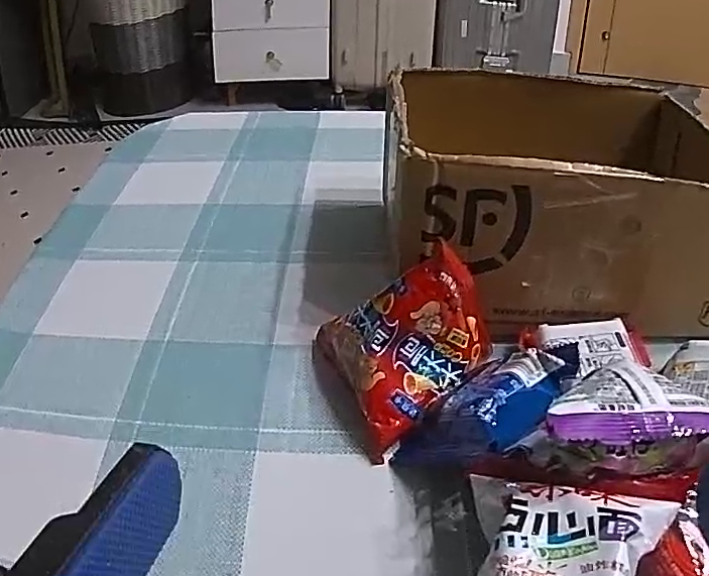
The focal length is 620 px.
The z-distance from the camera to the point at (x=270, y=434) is 13.2 in.
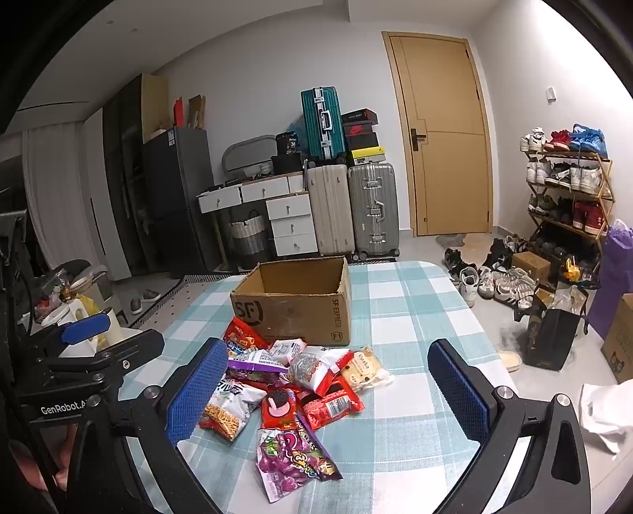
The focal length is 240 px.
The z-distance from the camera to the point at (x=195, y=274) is 92.3 in.
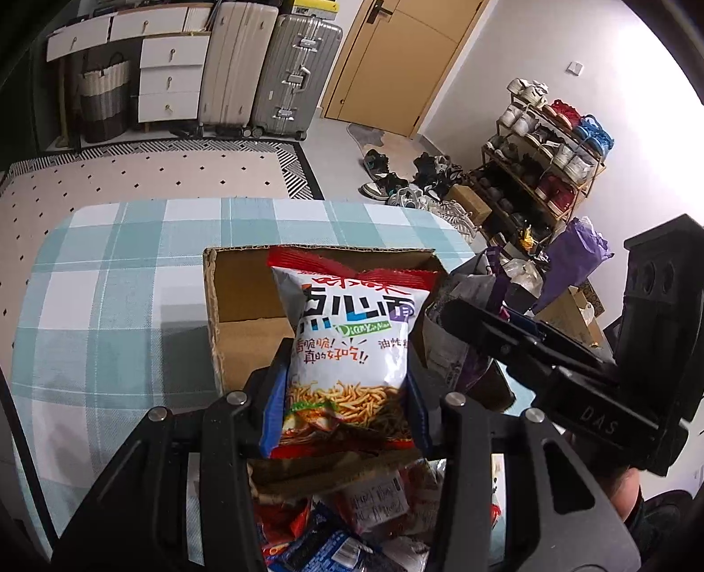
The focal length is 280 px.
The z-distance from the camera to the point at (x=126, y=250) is 10.7 in.
